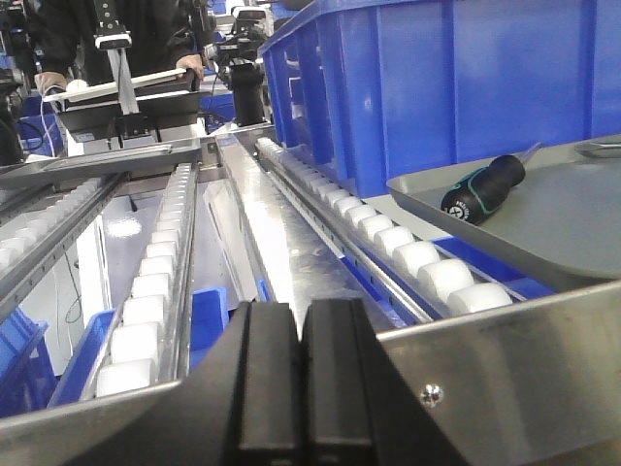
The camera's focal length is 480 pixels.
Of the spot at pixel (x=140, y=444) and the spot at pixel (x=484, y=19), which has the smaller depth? spot at pixel (x=140, y=444)
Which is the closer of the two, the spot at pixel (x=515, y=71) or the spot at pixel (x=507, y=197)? spot at pixel (x=507, y=197)
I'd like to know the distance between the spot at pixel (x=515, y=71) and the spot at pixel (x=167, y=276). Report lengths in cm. 33.6
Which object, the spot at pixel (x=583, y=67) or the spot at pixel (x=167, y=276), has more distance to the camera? spot at pixel (x=583, y=67)
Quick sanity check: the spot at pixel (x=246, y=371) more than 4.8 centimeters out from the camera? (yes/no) Yes
